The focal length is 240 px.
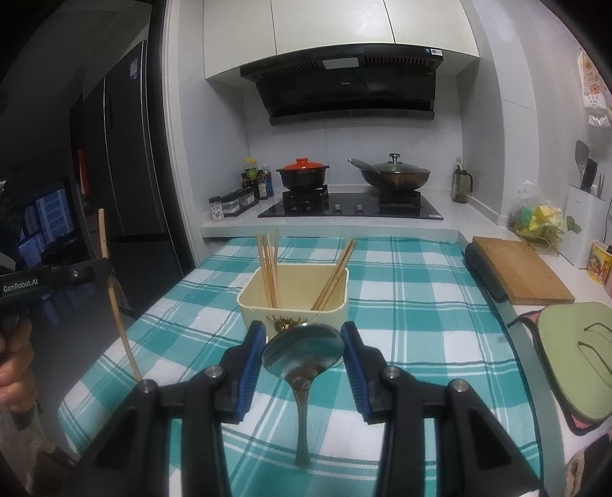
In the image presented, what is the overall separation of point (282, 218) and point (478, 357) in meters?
0.813

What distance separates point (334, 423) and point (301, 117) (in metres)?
1.310

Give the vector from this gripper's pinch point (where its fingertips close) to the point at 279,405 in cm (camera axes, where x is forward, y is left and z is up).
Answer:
(17.4, 3.4, -17.2)

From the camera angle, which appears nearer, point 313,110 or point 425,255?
point 425,255

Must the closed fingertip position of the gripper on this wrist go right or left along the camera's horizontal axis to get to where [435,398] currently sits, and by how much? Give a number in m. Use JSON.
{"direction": "right", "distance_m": 0.047}

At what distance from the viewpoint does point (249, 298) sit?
38.0 centimetres

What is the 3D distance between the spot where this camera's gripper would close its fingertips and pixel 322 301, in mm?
269

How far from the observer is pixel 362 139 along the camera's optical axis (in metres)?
1.127

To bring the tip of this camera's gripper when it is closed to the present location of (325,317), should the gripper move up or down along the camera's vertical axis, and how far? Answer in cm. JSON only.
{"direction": "down", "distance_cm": 3.2}

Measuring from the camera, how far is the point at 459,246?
0.661 m

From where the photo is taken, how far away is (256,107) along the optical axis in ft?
3.876

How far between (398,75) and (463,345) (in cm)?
111.1

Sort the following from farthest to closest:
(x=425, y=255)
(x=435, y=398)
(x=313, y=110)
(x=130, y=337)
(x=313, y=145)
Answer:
(x=313, y=145)
(x=313, y=110)
(x=425, y=255)
(x=130, y=337)
(x=435, y=398)

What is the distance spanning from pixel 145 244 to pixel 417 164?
155.1cm

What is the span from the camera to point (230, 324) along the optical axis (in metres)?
0.478

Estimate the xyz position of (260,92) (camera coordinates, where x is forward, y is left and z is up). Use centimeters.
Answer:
(95.5, 21.2, 88.3)

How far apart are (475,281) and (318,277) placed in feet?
1.451

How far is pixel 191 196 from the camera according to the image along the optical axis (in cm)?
89.3

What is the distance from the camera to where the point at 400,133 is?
1.046 metres

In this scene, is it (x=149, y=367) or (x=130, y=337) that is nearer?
(x=149, y=367)

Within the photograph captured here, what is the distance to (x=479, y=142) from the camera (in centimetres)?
73.7

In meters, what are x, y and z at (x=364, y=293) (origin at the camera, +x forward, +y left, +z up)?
(0.532, -0.147, -0.067)

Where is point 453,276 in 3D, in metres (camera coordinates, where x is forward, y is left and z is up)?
(0.533, -0.407, -0.032)

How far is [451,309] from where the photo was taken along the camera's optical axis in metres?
0.430

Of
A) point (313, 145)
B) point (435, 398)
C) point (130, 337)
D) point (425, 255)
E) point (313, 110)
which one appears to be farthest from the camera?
point (313, 145)

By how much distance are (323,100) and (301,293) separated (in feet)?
3.354
